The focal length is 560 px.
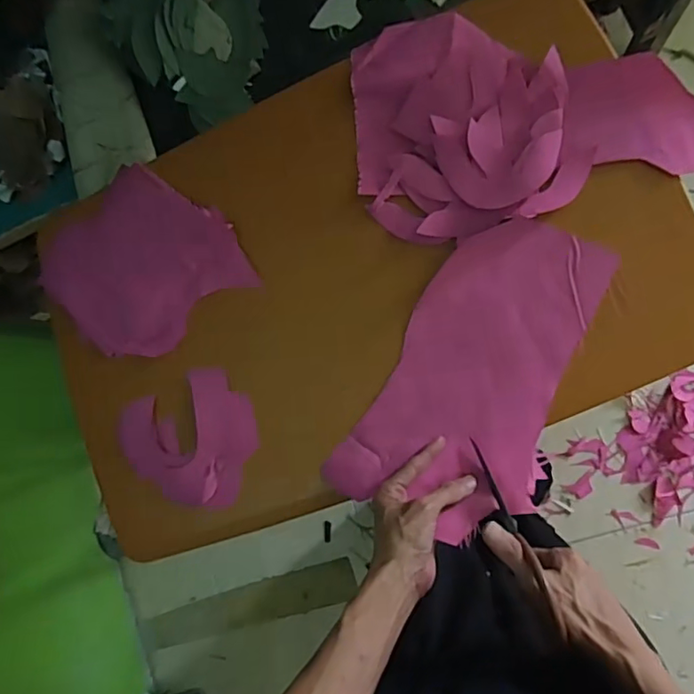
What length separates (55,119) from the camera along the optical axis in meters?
0.813

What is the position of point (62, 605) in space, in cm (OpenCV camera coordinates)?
(-63.9, 58.1, 126.3)

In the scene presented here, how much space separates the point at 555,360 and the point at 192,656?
1.302 meters

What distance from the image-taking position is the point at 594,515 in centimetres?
122.2

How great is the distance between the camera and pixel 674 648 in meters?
1.183

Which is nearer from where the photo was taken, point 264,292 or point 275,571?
point 264,292

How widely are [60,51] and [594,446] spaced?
4.005ft

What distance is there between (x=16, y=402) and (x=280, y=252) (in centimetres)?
82.2

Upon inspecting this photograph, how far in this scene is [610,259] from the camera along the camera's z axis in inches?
23.20

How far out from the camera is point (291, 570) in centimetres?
138.1

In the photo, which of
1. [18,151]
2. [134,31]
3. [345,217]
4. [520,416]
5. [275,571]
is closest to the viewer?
[520,416]

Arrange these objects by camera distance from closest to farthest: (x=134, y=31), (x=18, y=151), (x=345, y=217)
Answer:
(x=345, y=217)
(x=134, y=31)
(x=18, y=151)

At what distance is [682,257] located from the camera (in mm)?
564

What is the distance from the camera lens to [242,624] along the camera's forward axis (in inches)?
55.15

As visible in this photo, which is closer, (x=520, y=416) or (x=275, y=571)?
(x=520, y=416)

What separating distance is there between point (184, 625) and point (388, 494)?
113.7 cm

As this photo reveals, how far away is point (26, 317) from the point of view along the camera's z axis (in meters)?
1.199

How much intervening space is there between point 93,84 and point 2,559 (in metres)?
0.925

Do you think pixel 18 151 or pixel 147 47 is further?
pixel 18 151

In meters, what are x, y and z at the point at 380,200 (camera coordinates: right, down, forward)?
(0.039, -0.167, 0.635)

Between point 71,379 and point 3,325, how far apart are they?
0.600 metres

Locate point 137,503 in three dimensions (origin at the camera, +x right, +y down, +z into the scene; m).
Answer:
(-0.248, 0.185, 0.663)

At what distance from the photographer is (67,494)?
1.255m
